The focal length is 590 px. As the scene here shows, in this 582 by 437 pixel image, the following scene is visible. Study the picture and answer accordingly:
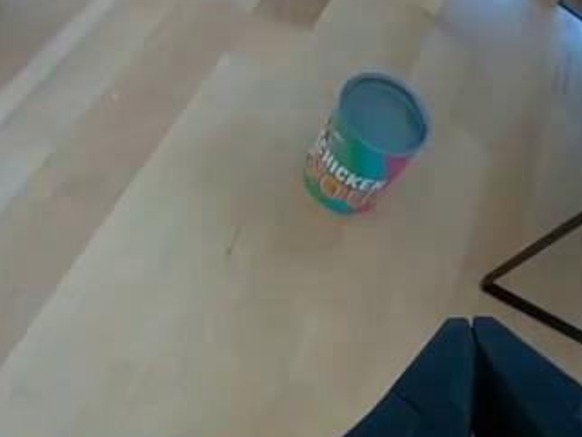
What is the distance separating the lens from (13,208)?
0.381 meters

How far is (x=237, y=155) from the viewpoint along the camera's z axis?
0.438 m

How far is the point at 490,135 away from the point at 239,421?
1.097 feet

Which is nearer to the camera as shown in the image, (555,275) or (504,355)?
(504,355)

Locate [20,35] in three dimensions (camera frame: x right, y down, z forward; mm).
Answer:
(-174, -120, 434)

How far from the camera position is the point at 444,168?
19.24 inches

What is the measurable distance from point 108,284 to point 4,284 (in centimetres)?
5.2

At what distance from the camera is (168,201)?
409 mm

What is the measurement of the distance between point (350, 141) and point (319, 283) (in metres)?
0.101

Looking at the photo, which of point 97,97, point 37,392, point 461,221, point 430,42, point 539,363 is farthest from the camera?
point 430,42

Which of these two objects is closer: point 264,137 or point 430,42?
point 264,137

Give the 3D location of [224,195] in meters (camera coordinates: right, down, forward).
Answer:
(-0.043, -0.015, 0.421)

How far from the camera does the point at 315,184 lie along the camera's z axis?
43.2 cm

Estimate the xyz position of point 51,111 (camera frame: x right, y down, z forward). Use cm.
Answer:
(-14.9, -6.7, 41.5)

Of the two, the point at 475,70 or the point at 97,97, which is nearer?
the point at 97,97

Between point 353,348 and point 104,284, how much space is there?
0.159 metres

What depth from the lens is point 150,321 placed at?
0.371 m

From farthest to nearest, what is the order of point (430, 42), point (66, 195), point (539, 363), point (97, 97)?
point (430, 42) > point (97, 97) > point (66, 195) > point (539, 363)

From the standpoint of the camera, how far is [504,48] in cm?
58.5

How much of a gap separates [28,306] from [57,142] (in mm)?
108

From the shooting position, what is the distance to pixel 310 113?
0.474 metres

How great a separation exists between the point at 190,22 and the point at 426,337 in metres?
0.299

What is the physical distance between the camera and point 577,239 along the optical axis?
1.634 feet
